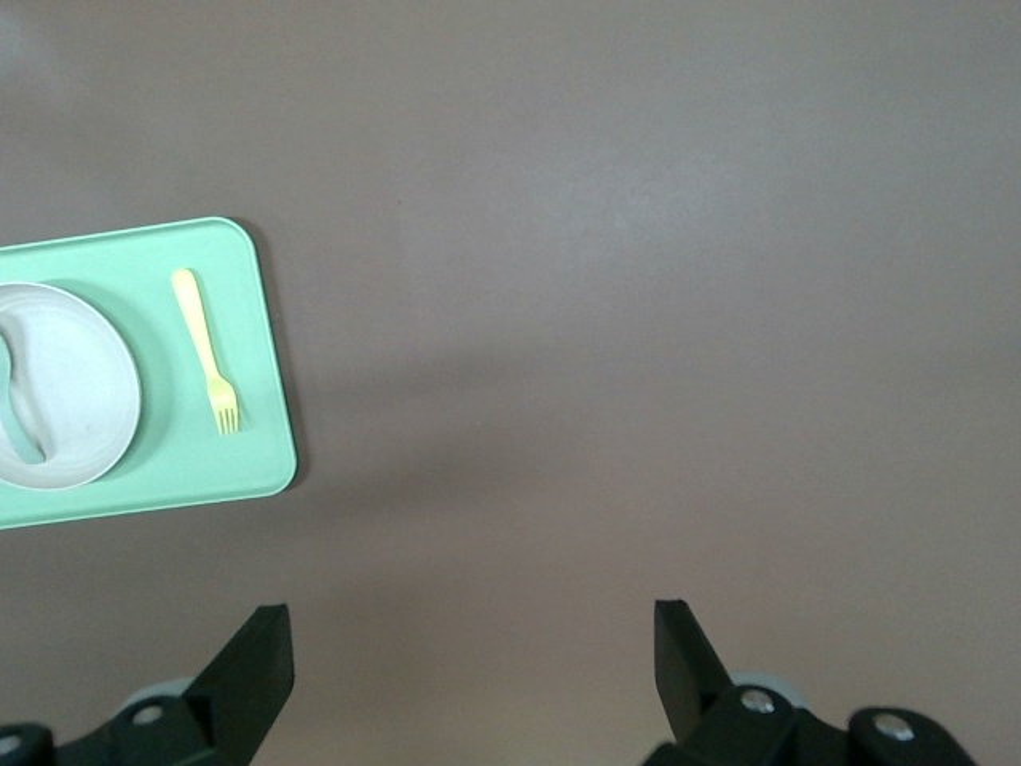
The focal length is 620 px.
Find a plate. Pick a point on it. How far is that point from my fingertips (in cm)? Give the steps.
Where the fingertips would meet: at (473, 610), depth ≈ 16.4 cm
Plate: at (72, 401), depth ≈ 58.9 cm
Ahead = object depth − fingertip depth = 58.9 − 16.4 = 42.5 cm
Right of the fingertips ≈ -41.5 cm
Down from the fingertips ≈ -4.5 cm
Straight-line distance = √(ahead² + right² + down²) = √(42.5² + (-41.5)² + (-4.5)²) = 59.6 cm
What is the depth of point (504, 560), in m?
0.611
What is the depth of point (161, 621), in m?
0.631
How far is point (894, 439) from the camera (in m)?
0.582
